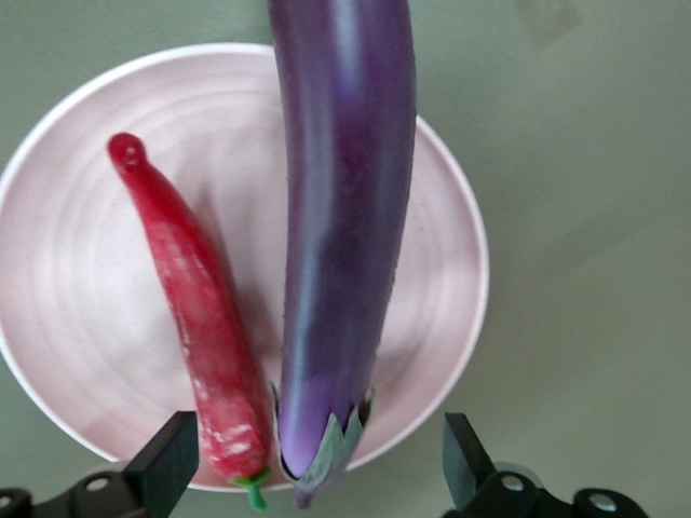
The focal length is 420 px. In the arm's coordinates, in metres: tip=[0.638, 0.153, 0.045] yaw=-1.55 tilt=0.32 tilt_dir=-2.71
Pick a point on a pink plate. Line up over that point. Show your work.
Pink plate: at (86, 324)
Spot straight below the gripper: (322, 421)
Offset right in the picture ≈ -0.099 m
Offset up in the picture ≈ 0.029 m
Picture right, in the arm's axes = (cos(yaw), sin(yaw)) = (cos(-1.55), sin(-1.55)) = (0.021, -1.000)
Picture up, in the arm's axes = (-sin(yaw), cos(yaw)) = (1.000, 0.021)
Move = offset right × picture right + offset up × picture up = -0.099 × (0.021, -1.000) + 0.029 × (1.000, 0.021) = (0.027, 0.100) m
Target = tip + move = (0.638, 0.153) + (0.027, 0.100) = (0.665, 0.253) m
Length of the move = √(0.027² + 0.100²) = 0.104 m
Lined up to begin with (within 0.02 m)? 0.104 ≥ 0.02, so no
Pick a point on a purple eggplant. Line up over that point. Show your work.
Purple eggplant: at (339, 236)
Spot straight below the gripper: (322, 421)
Offset right in the picture ≈ 0.007 m
Offset up in the picture ≈ 0.082 m
Picture right, in the arm's axes = (cos(yaw), sin(yaw)) = (cos(-1.55), sin(-1.55)) = (0.021, -1.000)
Picture up, in the arm's axes = (-sin(yaw), cos(yaw)) = (1.000, 0.021)
Move = offset right × picture right + offset up × picture up = 0.007 × (0.021, -1.000) + 0.082 × (1.000, 0.021) = (0.082, -0.005) m
Target = tip + move = (0.638, 0.153) + (0.082, -0.005) = (0.720, 0.148) m
Length of the move = √(0.082² + (-0.005)²) = 0.082 m
Lined up to begin with (within 0.02 m)? 0.082 ≥ 0.02, so no
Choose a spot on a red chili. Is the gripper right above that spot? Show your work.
Red chili: at (195, 313)
Spot straight below the gripper: (322, 421)
Offset right in the picture ≈ -0.047 m
Offset up in the picture ≈ 0.040 m
Picture right, in the arm's axes = (cos(yaw), sin(yaw)) = (cos(-1.55), sin(-1.55)) = (0.021, -1.000)
Picture up, in the arm's axes = (-sin(yaw), cos(yaw)) = (1.000, 0.021)
Move = offset right × picture right + offset up × picture up = -0.047 × (0.021, -1.000) + 0.040 × (1.000, 0.021) = (0.039, 0.048) m
Target = tip + move = (0.638, 0.153) + (0.039, 0.048) = (0.677, 0.201) m
Length of the move = √(0.039² + 0.048²) = 0.062 m
Lined up (within 0.02 m)? 0.062 ≥ 0.02, so no
